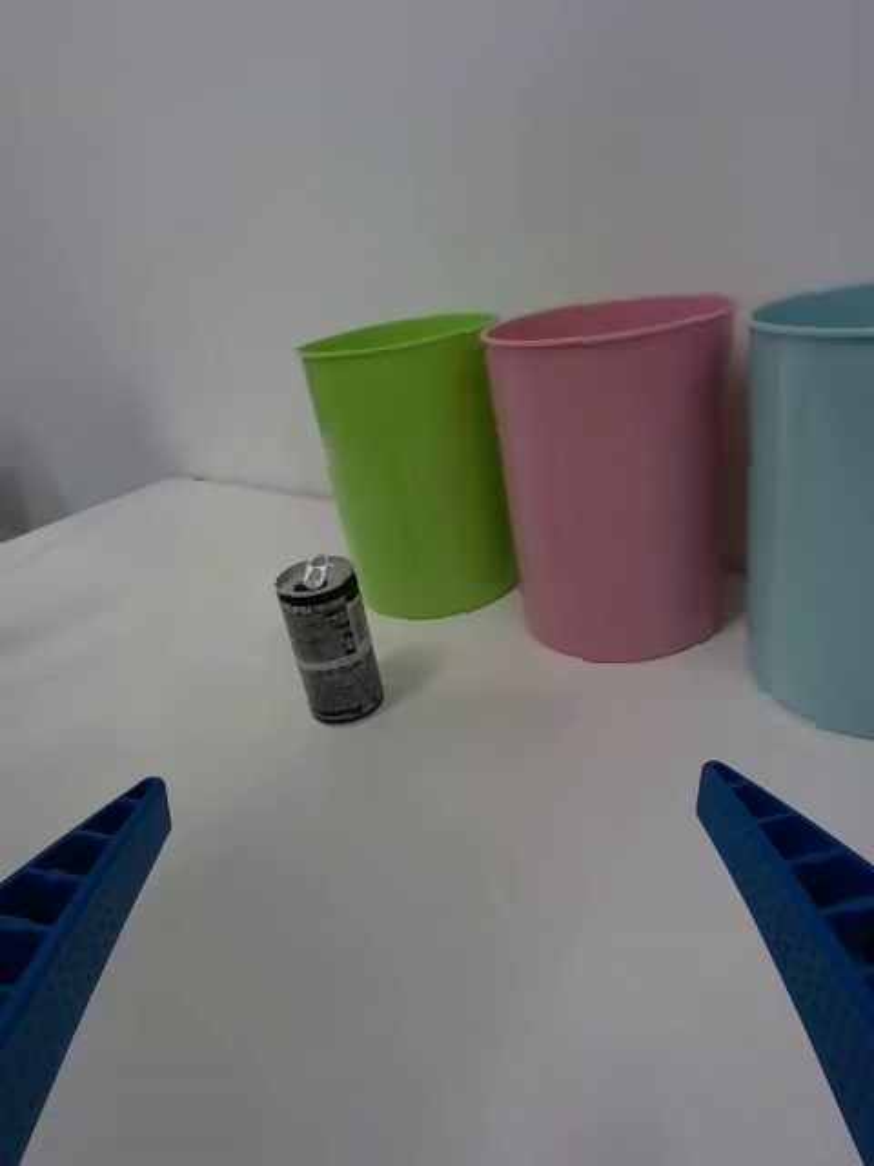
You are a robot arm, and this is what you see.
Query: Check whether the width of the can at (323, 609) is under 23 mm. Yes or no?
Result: no
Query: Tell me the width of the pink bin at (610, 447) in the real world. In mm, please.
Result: 137
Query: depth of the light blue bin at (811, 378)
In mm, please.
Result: 336
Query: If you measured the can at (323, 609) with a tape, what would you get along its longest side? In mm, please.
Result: 112
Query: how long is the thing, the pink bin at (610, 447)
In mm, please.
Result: 267
